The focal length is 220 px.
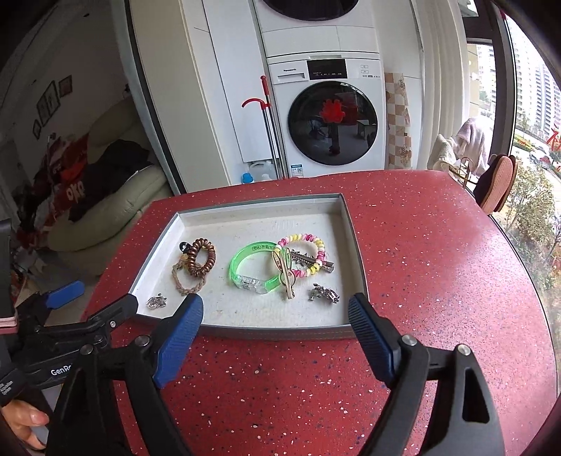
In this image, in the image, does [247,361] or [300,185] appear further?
[300,185]

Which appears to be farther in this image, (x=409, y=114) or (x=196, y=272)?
(x=409, y=114)

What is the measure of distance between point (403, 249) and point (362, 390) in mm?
190

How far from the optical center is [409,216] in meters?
0.30

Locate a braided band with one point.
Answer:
(186, 280)

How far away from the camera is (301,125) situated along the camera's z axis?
1044 mm

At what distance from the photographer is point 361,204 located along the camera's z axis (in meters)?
0.34

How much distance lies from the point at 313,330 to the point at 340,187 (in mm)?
299

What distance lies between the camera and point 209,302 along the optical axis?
25.2cm

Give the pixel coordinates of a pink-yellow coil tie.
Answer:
[313, 251]

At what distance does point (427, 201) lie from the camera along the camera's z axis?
318mm

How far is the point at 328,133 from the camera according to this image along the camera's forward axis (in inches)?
41.66

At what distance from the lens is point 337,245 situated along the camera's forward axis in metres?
0.28

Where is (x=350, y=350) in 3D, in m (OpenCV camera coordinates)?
(0.074, 0.109, 0.182)

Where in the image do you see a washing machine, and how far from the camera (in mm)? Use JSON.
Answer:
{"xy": [331, 115], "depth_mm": 985}

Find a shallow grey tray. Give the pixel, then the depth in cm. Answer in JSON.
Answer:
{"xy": [354, 245], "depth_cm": 24.4}

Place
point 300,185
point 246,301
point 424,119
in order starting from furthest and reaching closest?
point 424,119
point 300,185
point 246,301

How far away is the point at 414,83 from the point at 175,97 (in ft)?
4.45

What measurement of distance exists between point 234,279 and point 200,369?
0.379 feet

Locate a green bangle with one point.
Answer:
(250, 269)

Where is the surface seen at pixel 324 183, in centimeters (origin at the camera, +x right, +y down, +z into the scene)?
(10.0, -11.1, 41.5)

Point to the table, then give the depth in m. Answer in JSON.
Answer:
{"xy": [438, 280], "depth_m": 0.209}

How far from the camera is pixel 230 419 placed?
147mm
